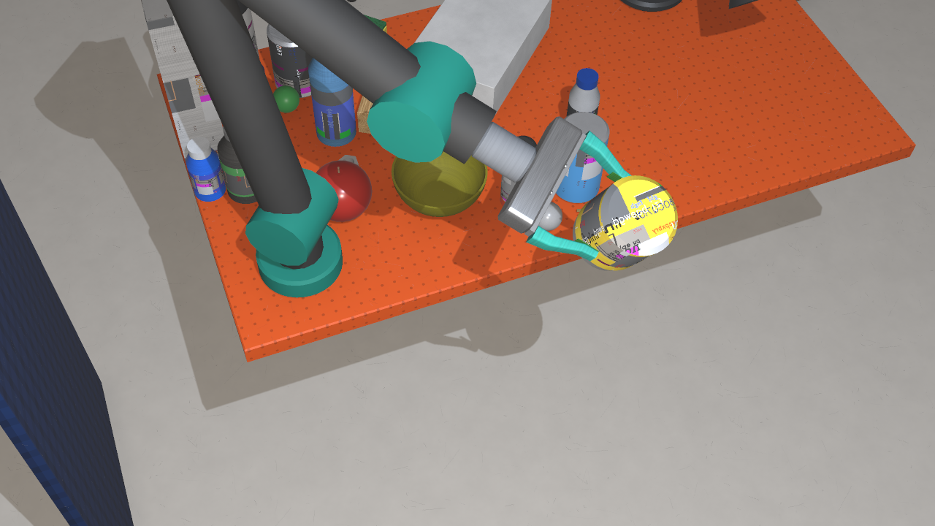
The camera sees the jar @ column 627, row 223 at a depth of 3.6ft.
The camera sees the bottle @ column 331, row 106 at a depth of 5.0ft.
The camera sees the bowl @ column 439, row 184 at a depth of 5.1ft.
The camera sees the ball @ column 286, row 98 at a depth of 5.2ft.
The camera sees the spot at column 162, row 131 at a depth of 8.7ft.
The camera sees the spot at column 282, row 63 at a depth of 5.2ft.
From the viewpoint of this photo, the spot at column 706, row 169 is 5.2ft away.
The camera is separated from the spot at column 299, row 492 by 7.0ft.
